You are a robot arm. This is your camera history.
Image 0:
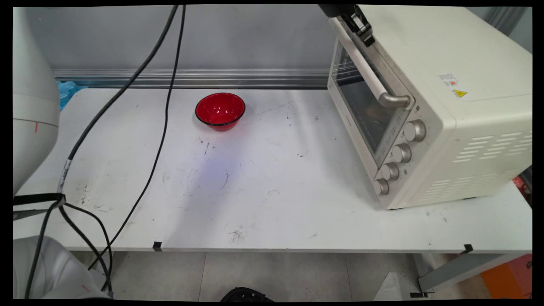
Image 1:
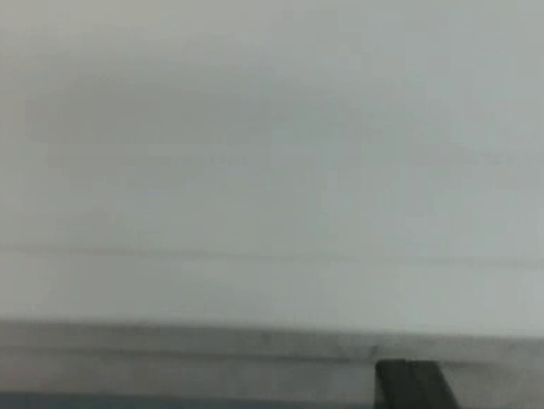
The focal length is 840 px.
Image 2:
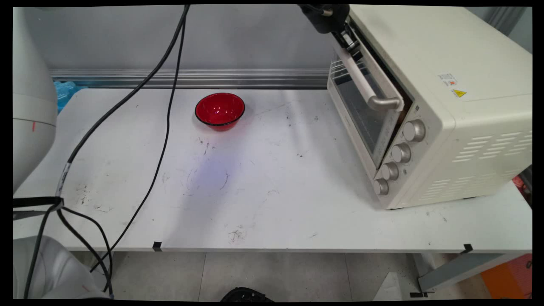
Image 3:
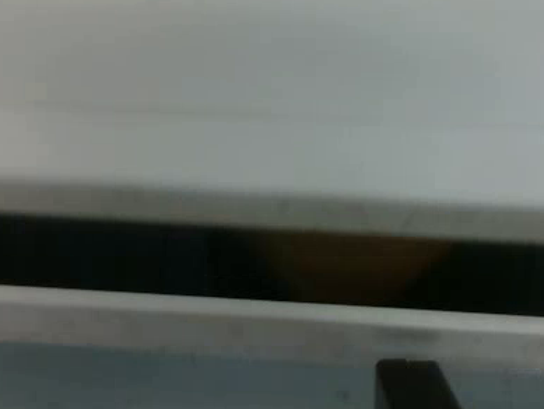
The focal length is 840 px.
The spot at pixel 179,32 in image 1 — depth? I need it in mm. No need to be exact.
246
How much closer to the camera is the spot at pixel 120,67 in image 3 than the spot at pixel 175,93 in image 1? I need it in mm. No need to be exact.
36
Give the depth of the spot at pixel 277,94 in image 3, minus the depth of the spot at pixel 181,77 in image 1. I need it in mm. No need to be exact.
-40
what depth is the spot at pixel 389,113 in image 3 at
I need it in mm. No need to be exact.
202
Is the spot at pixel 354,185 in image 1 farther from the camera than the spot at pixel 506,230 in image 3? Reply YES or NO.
YES
